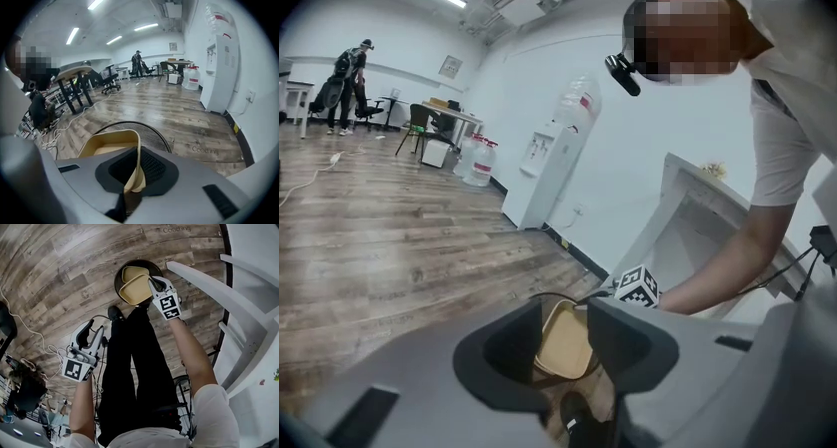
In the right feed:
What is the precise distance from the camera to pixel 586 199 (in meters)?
1.141

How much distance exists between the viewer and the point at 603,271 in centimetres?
104.1

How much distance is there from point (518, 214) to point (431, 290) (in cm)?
80.2

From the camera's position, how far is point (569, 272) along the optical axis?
3.178ft

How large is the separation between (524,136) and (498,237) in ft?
4.094

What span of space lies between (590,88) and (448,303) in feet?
5.015

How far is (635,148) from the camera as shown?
35.95 inches

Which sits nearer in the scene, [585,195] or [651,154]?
[651,154]

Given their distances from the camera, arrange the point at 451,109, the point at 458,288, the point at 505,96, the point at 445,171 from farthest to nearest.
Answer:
the point at 451,109, the point at 505,96, the point at 445,171, the point at 458,288

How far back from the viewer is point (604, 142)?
1040 mm

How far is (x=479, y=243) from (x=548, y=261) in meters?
0.449

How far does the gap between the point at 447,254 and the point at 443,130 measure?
4429 millimetres

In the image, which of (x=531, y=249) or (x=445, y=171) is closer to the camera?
(x=531, y=249)

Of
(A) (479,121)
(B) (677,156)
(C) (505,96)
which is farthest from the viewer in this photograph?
(A) (479,121)

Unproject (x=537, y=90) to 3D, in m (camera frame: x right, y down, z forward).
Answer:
(-0.258, -1.597, 1.458)

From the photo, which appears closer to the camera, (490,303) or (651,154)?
(490,303)

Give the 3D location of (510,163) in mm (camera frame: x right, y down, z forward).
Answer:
(-576, -725, 1715)

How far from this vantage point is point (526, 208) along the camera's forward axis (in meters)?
1.116

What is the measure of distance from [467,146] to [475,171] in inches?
13.33

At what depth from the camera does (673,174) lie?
0.342 metres

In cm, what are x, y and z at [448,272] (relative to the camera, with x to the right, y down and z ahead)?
(-48.8, 21.2, 57.3)

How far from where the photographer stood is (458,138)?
2.840 metres

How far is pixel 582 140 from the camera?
43.75 inches
